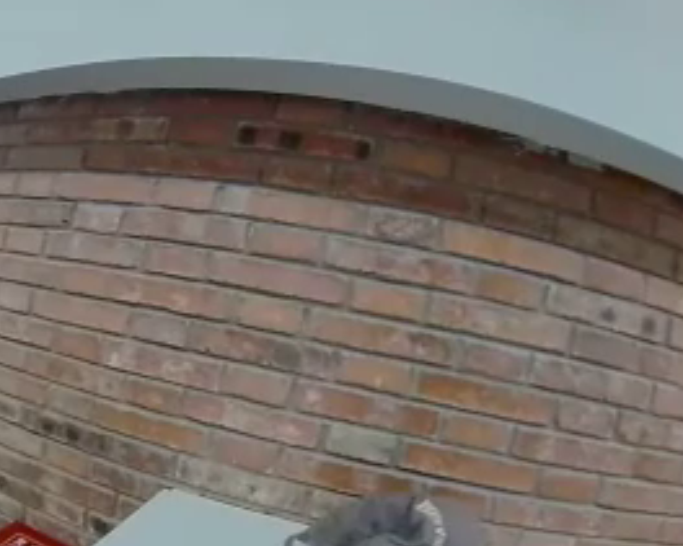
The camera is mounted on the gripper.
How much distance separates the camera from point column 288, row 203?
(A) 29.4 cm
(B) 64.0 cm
B
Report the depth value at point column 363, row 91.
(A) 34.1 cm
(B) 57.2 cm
B
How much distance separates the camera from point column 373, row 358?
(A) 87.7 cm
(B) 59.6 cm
B
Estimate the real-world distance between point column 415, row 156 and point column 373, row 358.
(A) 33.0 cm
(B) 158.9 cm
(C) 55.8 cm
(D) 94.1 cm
A
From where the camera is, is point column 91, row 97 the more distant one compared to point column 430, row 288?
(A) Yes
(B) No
A
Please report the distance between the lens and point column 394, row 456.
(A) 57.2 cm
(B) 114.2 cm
A
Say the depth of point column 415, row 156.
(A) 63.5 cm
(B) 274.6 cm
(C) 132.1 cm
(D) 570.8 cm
A
